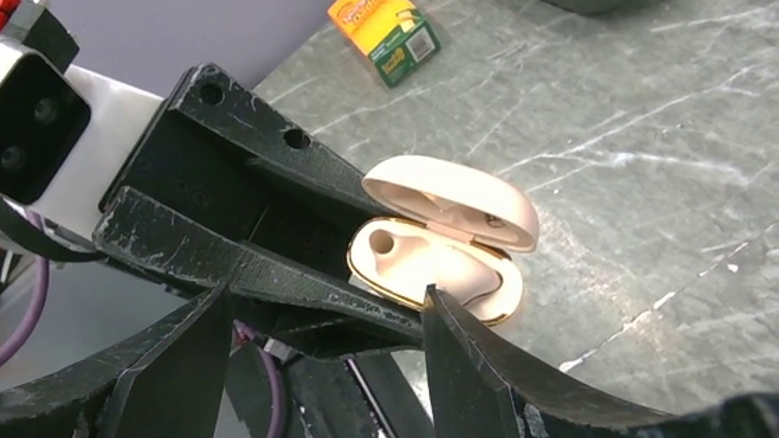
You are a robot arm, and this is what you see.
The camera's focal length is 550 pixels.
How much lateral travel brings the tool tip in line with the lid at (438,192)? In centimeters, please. 3.0 centimeters right
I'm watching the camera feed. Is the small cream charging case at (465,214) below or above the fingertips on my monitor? Above
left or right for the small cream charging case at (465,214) Right
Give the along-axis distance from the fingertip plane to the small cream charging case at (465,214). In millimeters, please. 22 millimeters
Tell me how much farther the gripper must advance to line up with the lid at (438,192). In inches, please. 0.8 inches
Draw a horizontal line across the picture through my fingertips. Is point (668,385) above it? No
